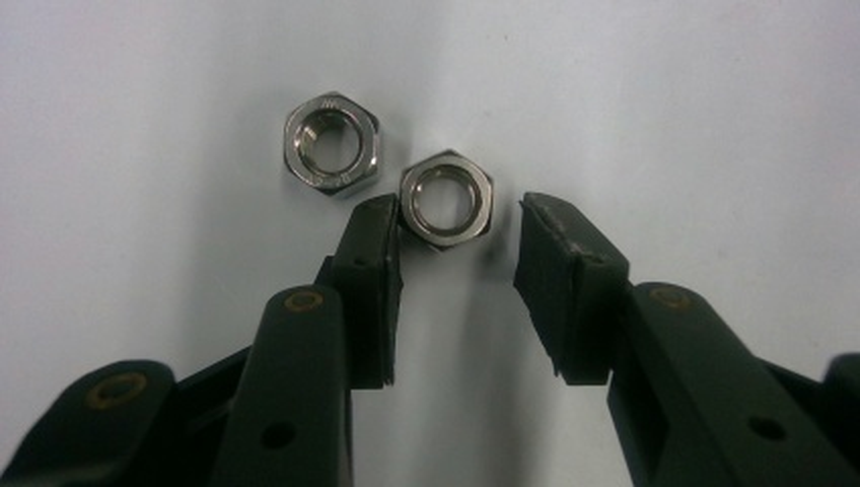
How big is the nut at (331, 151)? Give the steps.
Physical size ≈ 2.2 cm
Edges: (331, 94), (331, 193)
Size in pixels = 193 - 94 = 99 px
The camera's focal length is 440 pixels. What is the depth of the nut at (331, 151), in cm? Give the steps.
Depth = focal length * physical size / size in pixels = 440 * 2.2 / 99 = 9.8 cm
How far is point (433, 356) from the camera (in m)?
0.108
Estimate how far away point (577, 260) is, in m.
0.071
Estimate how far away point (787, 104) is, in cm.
10.9
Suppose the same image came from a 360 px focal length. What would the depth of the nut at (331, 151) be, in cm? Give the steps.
Depth = focal length * physical size / size in pixels = 360 * 2.2 / 99 = 8.0 cm
